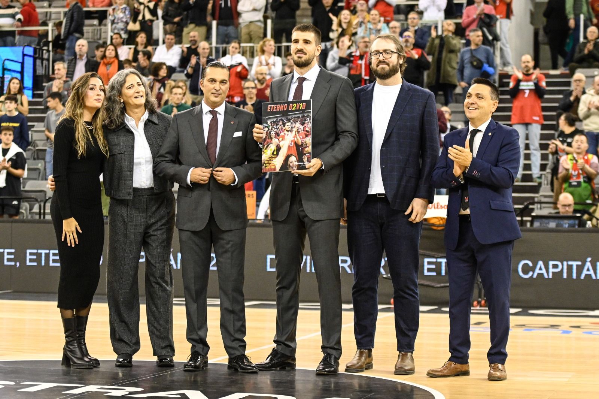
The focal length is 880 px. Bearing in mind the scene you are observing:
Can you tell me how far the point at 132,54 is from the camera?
58.5ft

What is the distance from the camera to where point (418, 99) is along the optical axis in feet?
20.5

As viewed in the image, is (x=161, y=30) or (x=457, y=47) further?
(x=161, y=30)

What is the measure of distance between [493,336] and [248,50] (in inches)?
498

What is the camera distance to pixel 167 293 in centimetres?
648

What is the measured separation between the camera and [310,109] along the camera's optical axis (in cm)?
589

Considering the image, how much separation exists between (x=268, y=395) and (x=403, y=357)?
1306 millimetres

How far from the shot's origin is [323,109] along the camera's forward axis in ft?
20.1

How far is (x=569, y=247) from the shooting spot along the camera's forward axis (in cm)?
1066

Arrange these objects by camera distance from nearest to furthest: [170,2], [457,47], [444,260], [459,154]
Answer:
[459,154]
[444,260]
[457,47]
[170,2]

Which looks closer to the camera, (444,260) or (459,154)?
(459,154)

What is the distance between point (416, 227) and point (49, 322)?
4.60m

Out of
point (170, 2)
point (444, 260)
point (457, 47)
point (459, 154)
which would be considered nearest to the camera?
point (459, 154)

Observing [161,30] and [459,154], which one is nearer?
[459,154]

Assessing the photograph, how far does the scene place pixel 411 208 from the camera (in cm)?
608

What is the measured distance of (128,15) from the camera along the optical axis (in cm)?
1898

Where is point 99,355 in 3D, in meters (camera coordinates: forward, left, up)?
(6.93, 1.58, -1.23)

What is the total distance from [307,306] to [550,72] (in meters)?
8.70

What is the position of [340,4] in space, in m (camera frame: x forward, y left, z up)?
(18.20, -0.85, 4.03)

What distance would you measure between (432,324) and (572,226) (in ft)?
9.69

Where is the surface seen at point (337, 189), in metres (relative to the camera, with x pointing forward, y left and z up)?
(6.11, -0.27, 0.07)

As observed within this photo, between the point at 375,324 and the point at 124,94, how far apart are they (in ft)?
8.08

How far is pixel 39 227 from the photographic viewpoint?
12297mm
